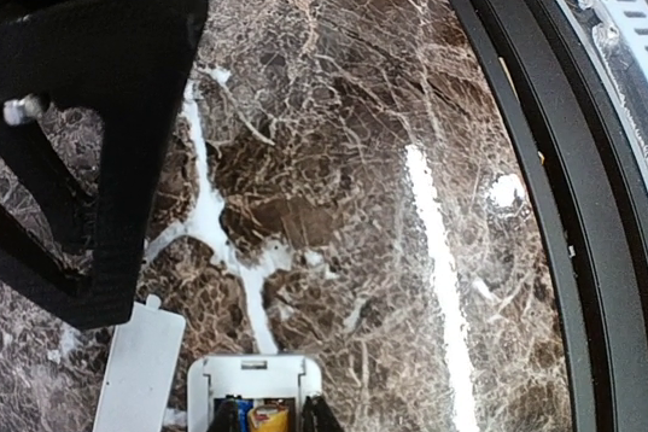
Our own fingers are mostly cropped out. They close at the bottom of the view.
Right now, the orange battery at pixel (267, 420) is 0.1 in from the gripper tips.
